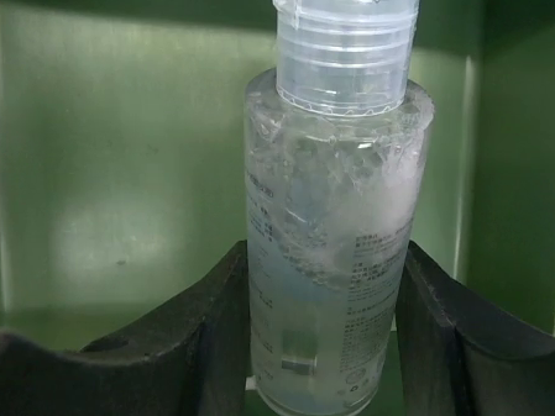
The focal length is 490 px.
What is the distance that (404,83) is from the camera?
9.8 cm

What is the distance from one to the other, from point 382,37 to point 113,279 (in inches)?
5.35

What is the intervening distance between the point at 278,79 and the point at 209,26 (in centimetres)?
8.6

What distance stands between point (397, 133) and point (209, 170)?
0.102 meters

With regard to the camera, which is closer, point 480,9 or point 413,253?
point 413,253

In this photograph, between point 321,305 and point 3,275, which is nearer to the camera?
point 321,305

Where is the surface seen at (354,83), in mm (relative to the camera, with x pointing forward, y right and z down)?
(90, 15, -24)

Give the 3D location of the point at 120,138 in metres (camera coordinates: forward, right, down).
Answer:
(0.175, -0.055, -0.024)

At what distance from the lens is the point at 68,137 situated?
17.2 centimetres

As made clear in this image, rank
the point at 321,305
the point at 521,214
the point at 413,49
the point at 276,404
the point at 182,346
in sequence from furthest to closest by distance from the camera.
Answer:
the point at 413,49
the point at 521,214
the point at 276,404
the point at 321,305
the point at 182,346

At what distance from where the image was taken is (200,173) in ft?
0.596

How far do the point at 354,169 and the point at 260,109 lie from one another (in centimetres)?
2.3

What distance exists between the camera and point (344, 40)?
8.7 centimetres

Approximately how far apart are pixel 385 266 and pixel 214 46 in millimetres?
107

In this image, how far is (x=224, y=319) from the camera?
10.2 centimetres

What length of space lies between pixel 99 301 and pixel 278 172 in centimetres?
11.3

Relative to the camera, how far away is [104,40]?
169mm

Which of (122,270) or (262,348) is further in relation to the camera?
(122,270)

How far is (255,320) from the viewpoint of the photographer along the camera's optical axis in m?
0.130

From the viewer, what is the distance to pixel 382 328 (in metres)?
0.126

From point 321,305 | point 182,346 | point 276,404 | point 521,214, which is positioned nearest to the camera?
point 182,346

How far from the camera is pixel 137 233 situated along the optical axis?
0.181 metres

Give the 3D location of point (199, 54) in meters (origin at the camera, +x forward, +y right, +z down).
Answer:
(0.174, -0.028, -0.055)
